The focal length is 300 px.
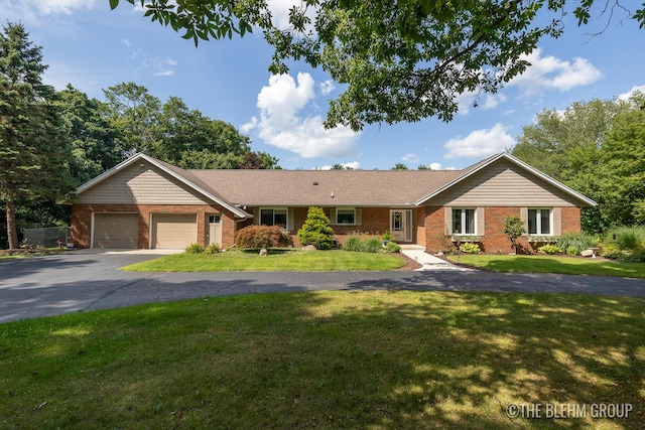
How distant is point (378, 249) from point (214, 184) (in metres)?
13.5

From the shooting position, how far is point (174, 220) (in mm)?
18438

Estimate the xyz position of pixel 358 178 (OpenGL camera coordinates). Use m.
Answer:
(2.85, 2.89, -23.62)

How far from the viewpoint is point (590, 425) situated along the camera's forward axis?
2721mm

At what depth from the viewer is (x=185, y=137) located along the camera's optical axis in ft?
131

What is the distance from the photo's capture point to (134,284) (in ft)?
28.8

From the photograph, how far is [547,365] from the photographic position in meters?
3.79

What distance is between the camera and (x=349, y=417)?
2.77 m

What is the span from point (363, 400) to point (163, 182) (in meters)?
18.6

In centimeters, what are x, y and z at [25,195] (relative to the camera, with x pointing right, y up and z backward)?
(-1719, 111, -1720)

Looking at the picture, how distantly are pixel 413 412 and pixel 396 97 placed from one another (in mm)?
7478

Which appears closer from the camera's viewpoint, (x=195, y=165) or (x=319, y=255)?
(x=319, y=255)

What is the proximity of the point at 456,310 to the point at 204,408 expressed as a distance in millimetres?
4992

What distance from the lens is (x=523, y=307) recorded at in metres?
6.29

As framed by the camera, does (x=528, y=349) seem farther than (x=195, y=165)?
No

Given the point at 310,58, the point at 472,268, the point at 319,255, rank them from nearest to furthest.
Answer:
the point at 310,58
the point at 472,268
the point at 319,255

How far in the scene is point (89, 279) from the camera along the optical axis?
9438 millimetres

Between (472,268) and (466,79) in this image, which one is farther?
(472,268)

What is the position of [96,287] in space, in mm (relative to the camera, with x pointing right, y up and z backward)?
(-6379, -2046, -8375)

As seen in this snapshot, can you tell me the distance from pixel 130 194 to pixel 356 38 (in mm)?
16821

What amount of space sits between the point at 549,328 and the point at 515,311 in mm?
983

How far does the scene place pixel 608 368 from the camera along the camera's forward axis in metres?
3.70

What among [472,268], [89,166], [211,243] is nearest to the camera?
[472,268]
